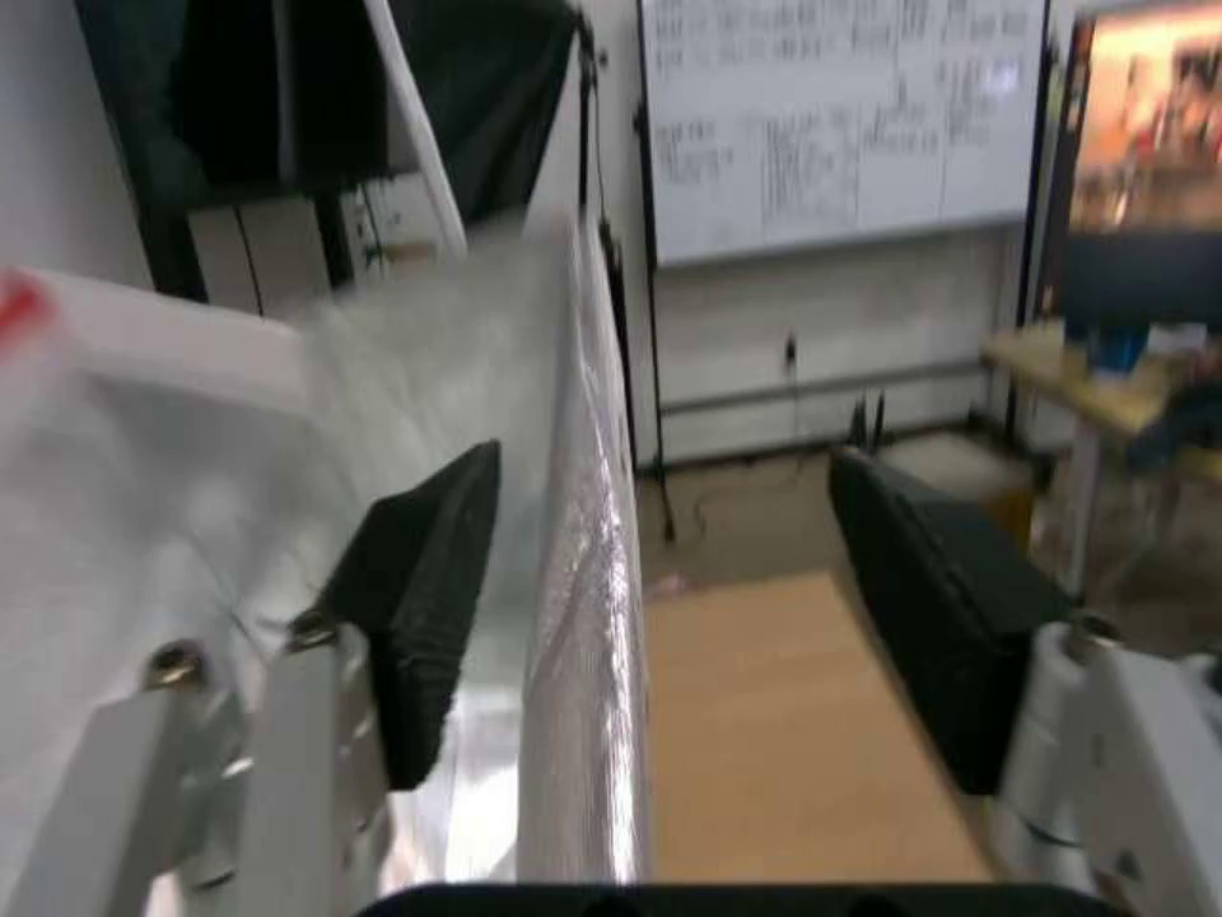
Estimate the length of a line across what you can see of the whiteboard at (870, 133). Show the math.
Actual size ~ 150.1 cm
Edges: (649, 133), (1032, 133)
Size in pixels = 1032 - 649 = 383 px
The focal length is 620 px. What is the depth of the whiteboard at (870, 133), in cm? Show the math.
Depth = focal length * actual size / size in pixels = 620 * 150.1 / 383 = 243.0 cm
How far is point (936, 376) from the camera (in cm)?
287.2
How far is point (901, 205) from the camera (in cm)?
242.7
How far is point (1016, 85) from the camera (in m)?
2.330
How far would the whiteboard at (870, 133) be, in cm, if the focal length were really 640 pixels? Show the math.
Depth = focal length * actual size / size in pixels = 640 * 150.1 / 383 = 250.8 cm
